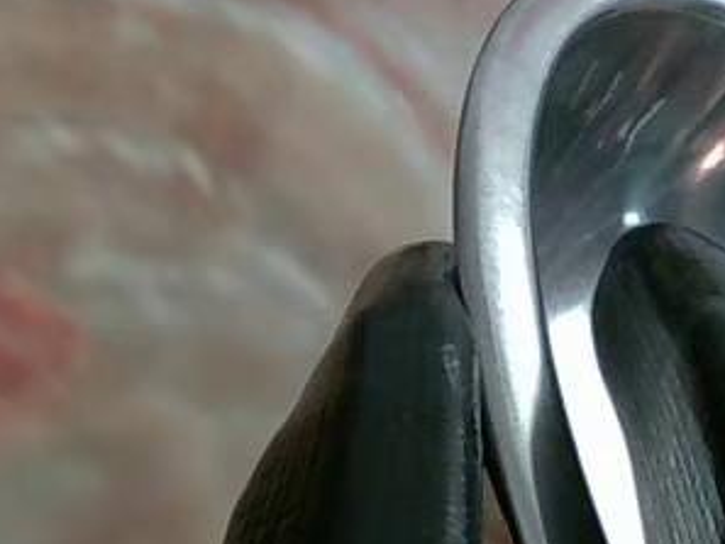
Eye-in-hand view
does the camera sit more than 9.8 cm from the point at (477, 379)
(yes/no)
No
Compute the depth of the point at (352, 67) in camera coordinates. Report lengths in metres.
0.464 m.
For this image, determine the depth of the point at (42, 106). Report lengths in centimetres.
It's about 34.6 cm away.
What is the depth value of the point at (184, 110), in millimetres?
Looks like 377 mm.
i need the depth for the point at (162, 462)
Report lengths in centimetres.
23.9 cm.
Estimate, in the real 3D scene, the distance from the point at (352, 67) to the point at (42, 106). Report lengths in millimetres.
Straight line: 162 mm.
